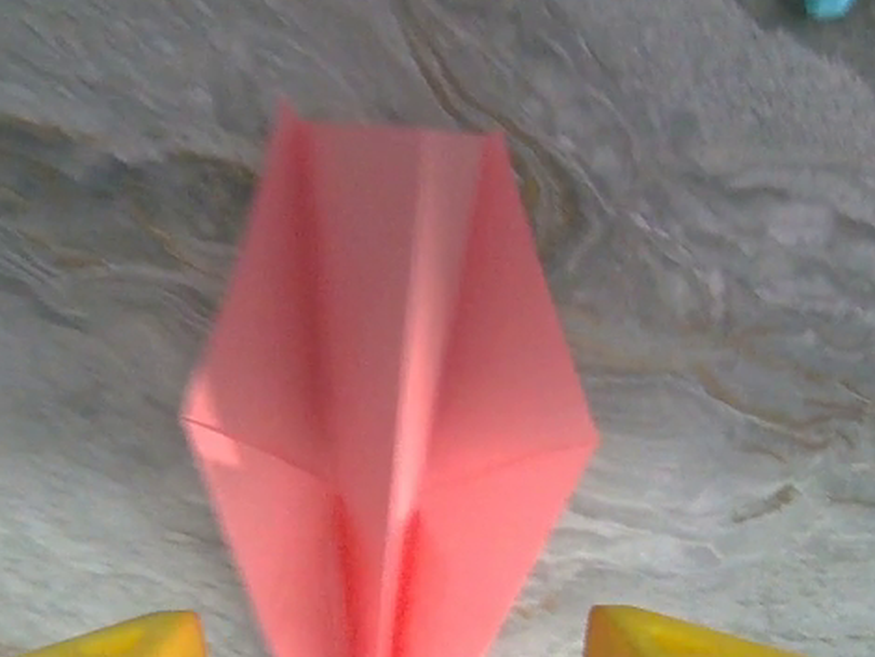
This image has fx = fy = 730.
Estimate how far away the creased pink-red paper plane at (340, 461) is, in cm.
21.4
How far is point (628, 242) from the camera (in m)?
0.229
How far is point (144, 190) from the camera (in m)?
0.210
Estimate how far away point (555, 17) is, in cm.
23.2
